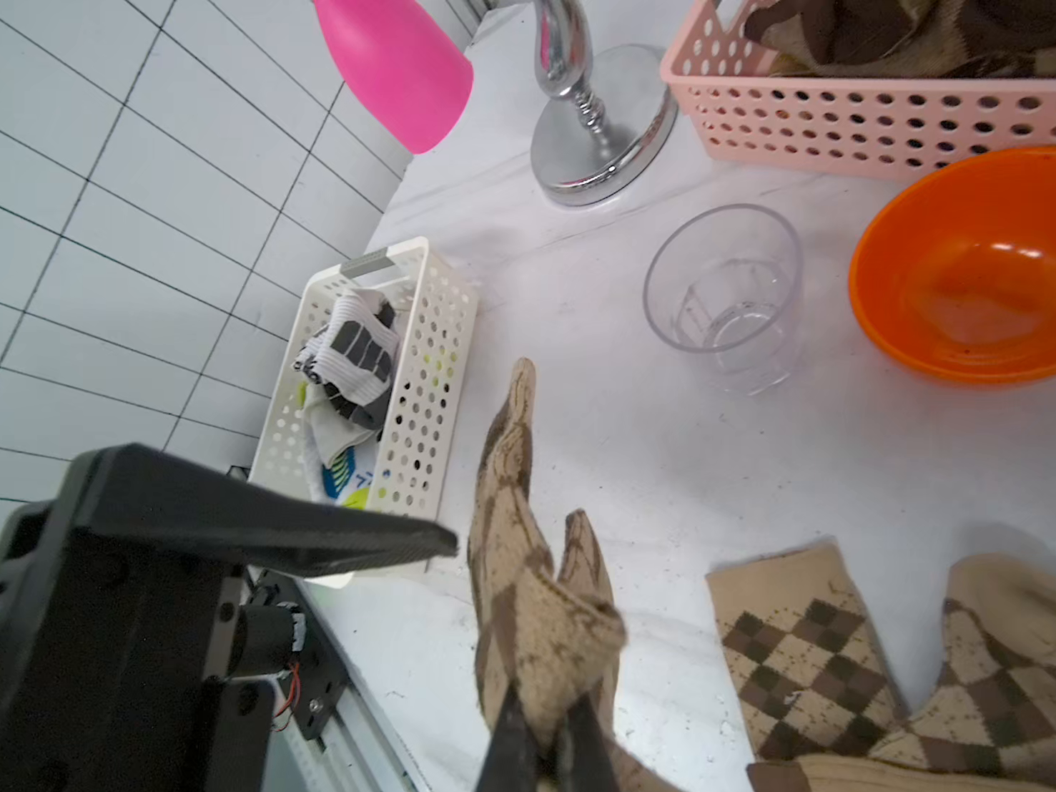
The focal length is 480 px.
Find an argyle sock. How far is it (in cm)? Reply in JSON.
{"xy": [818, 695], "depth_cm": 25.8}
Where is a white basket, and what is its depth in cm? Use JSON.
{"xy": [432, 296], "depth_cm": 43.8}
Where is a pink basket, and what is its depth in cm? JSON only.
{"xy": [885, 129], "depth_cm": 27.1}
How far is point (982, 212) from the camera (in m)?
0.246
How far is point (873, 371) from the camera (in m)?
0.287
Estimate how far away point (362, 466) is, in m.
0.440
